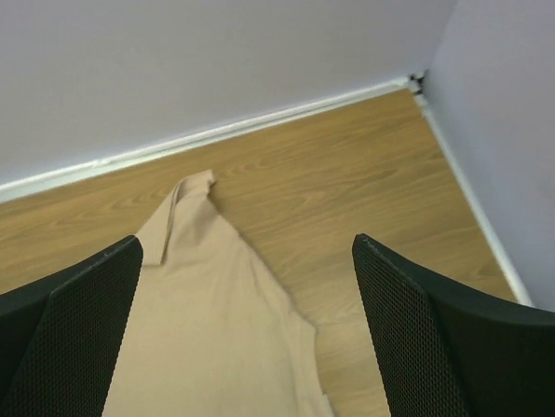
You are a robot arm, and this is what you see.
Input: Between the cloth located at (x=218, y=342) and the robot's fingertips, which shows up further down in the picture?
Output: The cloth located at (x=218, y=342) is further down in the picture.
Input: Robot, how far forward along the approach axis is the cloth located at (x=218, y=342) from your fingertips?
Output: 7.4 cm along the approach axis.
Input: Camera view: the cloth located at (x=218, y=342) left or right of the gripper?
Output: Should be left.
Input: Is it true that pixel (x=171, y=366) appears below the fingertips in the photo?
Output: Yes.
